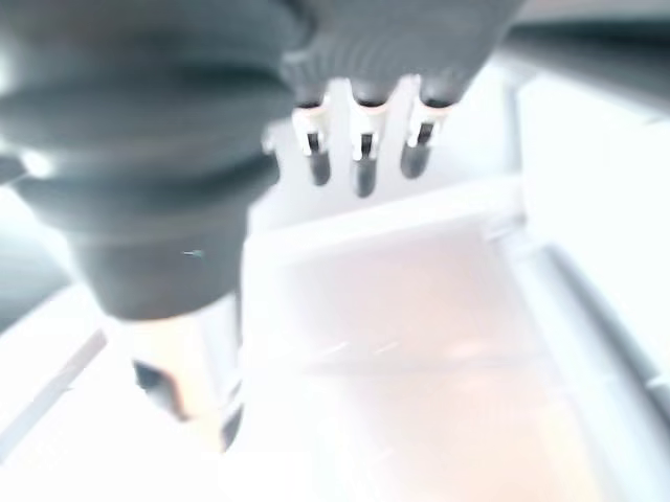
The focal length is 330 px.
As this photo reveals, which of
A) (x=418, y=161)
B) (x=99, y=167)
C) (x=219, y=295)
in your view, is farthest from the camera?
(x=418, y=161)

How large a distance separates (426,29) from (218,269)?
0.079 m

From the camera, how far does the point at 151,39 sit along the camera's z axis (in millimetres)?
54

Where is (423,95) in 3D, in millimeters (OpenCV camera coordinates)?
(46, -76, 146)

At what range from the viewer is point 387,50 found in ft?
0.284

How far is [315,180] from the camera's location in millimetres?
199

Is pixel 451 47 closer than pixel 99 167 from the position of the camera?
No

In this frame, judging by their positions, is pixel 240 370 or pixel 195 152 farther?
pixel 240 370

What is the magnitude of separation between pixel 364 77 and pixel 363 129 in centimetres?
8.8

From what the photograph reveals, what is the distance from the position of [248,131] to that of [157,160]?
0.064 ft

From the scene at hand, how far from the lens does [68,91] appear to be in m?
0.055

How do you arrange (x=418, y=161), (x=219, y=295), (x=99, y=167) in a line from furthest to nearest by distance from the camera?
(x=418, y=161)
(x=219, y=295)
(x=99, y=167)

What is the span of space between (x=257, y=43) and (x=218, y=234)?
4.0cm

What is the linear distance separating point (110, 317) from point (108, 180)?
0.110 feet

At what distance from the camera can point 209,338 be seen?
88 mm

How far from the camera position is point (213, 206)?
74 mm

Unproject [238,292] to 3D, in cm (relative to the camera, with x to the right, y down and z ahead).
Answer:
(-2.4, 0.7, 9.7)

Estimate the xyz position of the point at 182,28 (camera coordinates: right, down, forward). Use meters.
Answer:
(-0.023, -0.040, 0.055)

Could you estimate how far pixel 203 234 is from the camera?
7.6 cm

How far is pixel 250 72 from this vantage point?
0.067 m

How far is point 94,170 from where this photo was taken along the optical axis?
0.207 feet

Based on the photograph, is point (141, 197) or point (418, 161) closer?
point (141, 197)

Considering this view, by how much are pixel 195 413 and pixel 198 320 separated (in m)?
0.030
